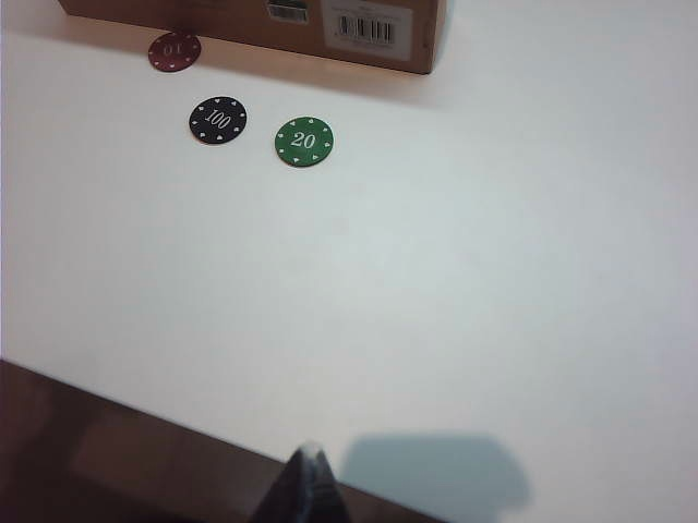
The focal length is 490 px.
Measured in 3D, the distance from the green chip at <304, 142> to the black chip at <218, 120> is 63 mm.
Relative to the camera, the black chip at <218, 120> sits at a depth of 337 mm.
Seen from the camera, the spot at <334, 502> lies at a depth of 81 mm.
Measured in 3D, the distance from the spot at <638, 87> to the spot at <145, 191> is 329 mm.
